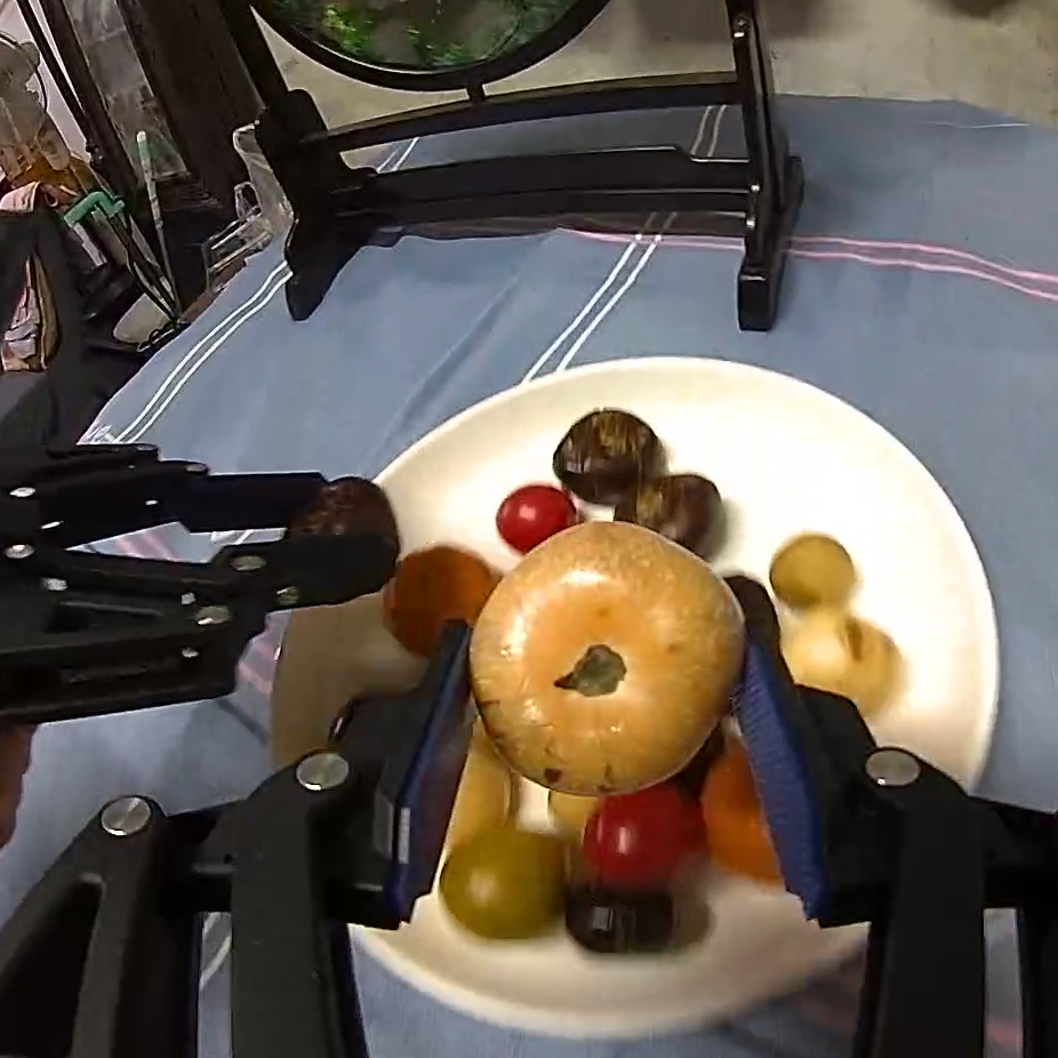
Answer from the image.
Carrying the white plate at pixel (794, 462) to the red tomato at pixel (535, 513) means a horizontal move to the left in the frame.
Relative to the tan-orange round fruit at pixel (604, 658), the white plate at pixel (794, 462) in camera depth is farther.
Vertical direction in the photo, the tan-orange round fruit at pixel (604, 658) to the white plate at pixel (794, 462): up.
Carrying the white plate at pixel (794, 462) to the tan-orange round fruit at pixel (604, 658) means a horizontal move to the left in the frame.
